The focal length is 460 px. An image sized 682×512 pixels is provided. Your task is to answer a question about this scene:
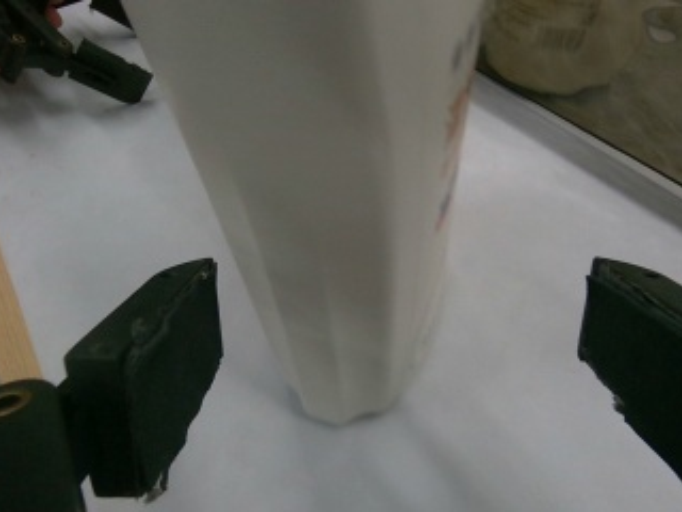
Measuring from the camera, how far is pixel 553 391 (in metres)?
0.165

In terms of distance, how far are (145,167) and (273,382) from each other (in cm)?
14.9

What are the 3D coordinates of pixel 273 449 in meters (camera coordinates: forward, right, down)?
(0.162, -0.023, 0.067)

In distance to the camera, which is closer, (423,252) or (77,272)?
(423,252)

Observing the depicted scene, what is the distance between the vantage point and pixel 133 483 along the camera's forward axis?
6.6 centimetres

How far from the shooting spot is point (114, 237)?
0.227 metres

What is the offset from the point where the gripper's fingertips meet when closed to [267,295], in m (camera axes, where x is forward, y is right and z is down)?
(0.001, -0.031, 0.001)

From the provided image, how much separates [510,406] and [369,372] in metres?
0.062

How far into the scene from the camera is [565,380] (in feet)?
0.546

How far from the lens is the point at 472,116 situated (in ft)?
0.848

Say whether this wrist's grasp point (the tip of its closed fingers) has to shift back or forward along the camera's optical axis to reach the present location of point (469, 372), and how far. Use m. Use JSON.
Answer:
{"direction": "forward", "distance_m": 0.060}

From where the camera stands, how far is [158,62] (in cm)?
7.4

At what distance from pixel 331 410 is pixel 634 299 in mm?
104

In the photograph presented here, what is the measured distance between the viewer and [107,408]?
6.5 cm

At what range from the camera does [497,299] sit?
0.189 m

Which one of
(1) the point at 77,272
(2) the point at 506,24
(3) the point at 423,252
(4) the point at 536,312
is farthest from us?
(2) the point at 506,24

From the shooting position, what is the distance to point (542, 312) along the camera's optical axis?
18.3cm

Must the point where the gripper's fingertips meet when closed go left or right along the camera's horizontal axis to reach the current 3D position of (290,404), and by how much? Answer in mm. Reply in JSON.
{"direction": "left", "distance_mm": 32}

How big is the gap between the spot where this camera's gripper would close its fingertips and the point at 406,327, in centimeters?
2.2

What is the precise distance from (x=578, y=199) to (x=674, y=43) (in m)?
0.072

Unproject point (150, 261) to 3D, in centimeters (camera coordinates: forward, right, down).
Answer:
(21.7, -8.8, 0.2)

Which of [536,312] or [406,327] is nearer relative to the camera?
[406,327]

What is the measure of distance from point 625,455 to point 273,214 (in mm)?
145

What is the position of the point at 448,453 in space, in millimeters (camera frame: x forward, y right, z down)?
(156, 37, 67)

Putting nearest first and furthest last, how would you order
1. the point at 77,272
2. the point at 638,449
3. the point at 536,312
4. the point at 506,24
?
the point at 638,449 → the point at 536,312 → the point at 77,272 → the point at 506,24

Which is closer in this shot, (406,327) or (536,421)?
(406,327)

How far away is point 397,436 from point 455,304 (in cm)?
5.9
